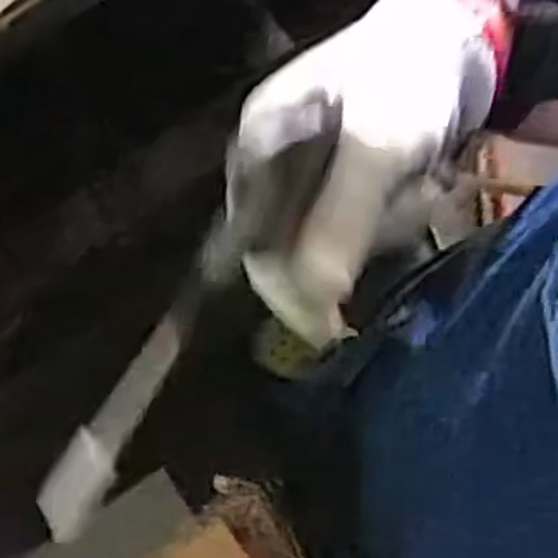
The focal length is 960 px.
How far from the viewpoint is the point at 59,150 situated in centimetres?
69.0

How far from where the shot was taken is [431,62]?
0.376 m

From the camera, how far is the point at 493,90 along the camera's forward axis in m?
0.382

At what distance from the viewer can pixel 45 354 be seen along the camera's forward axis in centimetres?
68.7

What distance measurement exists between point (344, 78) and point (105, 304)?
36.3 centimetres

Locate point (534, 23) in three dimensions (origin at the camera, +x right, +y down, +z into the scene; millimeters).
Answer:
(98, -99, 385)

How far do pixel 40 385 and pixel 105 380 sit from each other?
0.048 metres

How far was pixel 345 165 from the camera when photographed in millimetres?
347

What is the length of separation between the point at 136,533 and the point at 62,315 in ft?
0.710

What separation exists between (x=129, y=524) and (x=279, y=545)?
8.4 centimetres

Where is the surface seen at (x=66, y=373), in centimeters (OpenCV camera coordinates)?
(-15.6, 6.9, 68.9)

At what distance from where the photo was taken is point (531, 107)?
39.3 centimetres

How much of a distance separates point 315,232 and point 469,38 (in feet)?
0.324

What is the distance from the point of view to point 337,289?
35.5 cm

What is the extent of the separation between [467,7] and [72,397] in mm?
426

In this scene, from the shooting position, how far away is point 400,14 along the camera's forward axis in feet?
1.267

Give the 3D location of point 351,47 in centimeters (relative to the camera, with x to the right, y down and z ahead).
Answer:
(2.8, -9.2, 38.7)

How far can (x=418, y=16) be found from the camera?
383 millimetres
